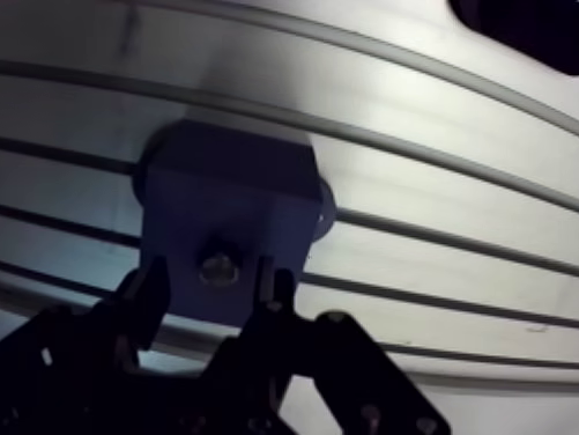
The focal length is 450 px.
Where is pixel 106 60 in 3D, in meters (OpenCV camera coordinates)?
(-0.100, -0.086, 0.217)

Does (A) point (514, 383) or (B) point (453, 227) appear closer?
(B) point (453, 227)

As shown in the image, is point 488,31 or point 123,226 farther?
point 123,226

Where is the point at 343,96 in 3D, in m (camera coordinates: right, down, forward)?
(0.029, -0.065, 0.232)

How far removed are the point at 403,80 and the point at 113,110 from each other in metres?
0.162

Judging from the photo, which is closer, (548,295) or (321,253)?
(321,253)

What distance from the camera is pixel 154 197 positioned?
0.181 metres

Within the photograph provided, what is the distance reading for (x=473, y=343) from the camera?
1.060 feet

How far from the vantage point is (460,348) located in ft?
1.068

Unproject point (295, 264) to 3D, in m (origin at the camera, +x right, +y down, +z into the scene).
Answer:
(0.003, 0.021, 0.197)

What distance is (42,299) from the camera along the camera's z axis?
29.6 centimetres

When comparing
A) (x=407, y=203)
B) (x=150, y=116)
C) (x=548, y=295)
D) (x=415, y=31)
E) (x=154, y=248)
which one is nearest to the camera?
(x=154, y=248)

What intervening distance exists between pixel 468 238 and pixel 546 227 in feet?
0.194

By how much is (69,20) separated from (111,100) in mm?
53

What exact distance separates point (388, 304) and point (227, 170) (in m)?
0.168

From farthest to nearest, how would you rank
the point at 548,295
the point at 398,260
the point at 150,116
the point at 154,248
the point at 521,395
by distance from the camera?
1. the point at 521,395
2. the point at 548,295
3. the point at 398,260
4. the point at 150,116
5. the point at 154,248

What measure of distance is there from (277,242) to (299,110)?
0.267 ft

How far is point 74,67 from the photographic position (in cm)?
21.7

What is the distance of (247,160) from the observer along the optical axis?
0.206 meters

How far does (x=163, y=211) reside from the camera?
0.183m

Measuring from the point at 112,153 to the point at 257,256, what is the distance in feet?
0.378

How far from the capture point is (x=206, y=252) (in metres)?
0.192

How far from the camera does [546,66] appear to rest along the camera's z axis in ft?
0.721
